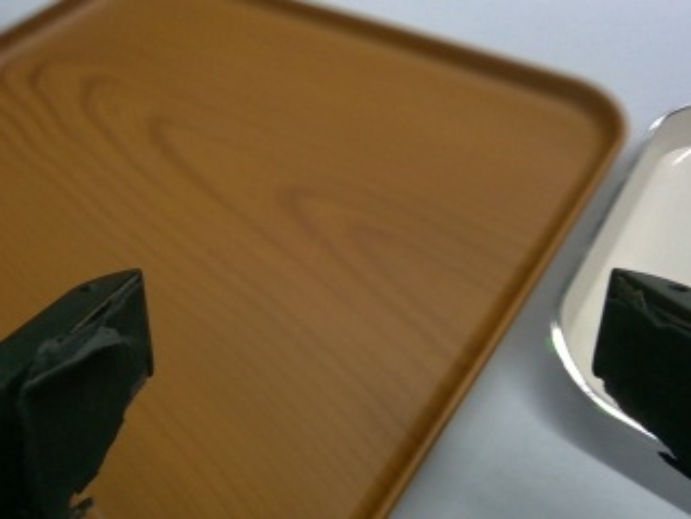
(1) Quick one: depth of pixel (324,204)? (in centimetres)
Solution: That's 20.7 cm.
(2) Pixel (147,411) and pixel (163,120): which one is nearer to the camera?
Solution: Pixel (147,411) is nearer the lens.
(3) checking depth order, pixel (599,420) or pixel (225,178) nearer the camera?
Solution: Pixel (599,420), it seems.
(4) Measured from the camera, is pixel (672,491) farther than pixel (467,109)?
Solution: no
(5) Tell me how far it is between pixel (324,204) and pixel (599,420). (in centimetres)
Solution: My estimate is 13.0 cm.
